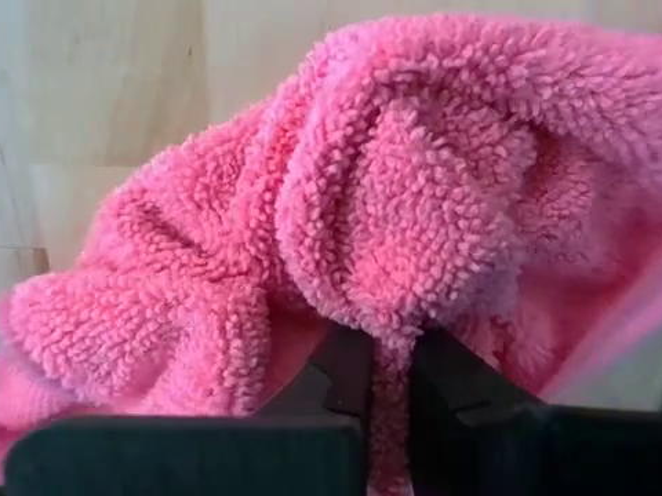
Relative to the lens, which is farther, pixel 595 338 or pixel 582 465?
pixel 595 338

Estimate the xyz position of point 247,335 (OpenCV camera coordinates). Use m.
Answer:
(-0.018, 0.019, 0.095)

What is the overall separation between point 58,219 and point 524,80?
0.116 m

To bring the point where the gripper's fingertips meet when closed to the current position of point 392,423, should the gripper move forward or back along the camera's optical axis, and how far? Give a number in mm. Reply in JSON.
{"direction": "back", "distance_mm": 25}

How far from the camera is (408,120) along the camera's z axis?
85mm

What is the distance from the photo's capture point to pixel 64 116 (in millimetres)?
109

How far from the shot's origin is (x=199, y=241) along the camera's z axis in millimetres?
102

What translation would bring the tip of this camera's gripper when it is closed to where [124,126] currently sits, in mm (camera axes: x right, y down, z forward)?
(-63, -50, 1)

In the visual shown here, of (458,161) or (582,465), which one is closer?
(582,465)

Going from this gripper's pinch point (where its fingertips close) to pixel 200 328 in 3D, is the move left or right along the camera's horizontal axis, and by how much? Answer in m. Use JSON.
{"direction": "left", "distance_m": 0.040}

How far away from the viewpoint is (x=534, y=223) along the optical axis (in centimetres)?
9.4

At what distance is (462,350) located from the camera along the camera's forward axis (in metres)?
0.079

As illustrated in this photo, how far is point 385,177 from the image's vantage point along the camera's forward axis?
0.282 feet

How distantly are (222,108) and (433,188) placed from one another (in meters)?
0.057

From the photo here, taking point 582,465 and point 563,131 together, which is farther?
point 563,131

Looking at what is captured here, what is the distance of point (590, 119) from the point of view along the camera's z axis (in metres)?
0.085

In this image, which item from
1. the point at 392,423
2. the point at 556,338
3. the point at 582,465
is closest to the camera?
the point at 582,465

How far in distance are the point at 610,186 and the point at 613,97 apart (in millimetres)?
20

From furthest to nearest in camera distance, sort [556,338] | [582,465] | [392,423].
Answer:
1. [556,338]
2. [392,423]
3. [582,465]

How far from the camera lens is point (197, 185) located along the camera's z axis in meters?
0.101

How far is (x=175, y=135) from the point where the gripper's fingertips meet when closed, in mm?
70

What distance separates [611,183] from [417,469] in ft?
0.233

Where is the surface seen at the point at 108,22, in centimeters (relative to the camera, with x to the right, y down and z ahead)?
(-5.1, -5.1, 10.2)

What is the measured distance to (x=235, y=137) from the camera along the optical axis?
10.1 centimetres

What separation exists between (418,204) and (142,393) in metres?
0.076

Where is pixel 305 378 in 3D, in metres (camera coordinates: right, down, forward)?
(-0.004, 0.020, 0.069)

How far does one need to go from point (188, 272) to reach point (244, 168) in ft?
0.086
